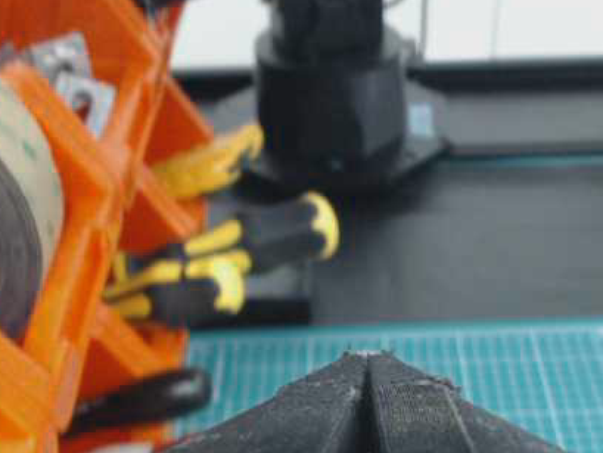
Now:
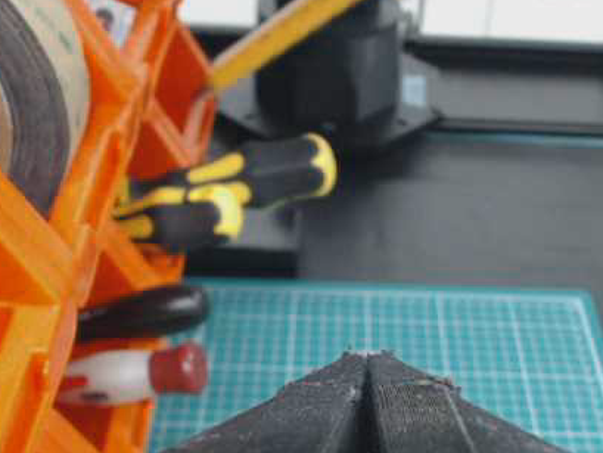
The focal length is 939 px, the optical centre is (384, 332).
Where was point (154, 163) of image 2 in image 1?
[150, 234]
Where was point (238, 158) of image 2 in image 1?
[236, 226]
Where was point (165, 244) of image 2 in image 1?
[165, 319]
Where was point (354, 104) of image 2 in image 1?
[360, 140]
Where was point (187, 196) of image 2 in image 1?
[185, 272]
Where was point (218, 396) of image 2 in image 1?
out of view
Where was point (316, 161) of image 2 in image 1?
[316, 223]
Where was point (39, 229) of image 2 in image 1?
[10, 358]
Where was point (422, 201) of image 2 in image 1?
[436, 235]
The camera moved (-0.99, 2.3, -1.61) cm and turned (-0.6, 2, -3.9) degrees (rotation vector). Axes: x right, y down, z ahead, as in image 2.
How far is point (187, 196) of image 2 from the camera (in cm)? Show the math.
In image 1: (185, 272)
Lens distortion: small
With the camera's turn undone = (185, 272) rotated by (0.6, -2, 3.9) degrees = (155, 247)
Shift in y = 247 - 196 = 51 px
Pixels from centre = 247 - 332 = -85 px
Depth = (focal length × move down - pixels from centre × move ahead) / shift = (939 × 2.3 - (-85) × (-1.61)) / 51 = (2159.7 - 136.85) / 51 = 2022.85 / 51 = 39.7 cm
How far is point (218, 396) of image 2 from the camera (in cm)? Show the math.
In image 1: out of view, so can't triangulate
Depth by eye ≈ 55.4 cm
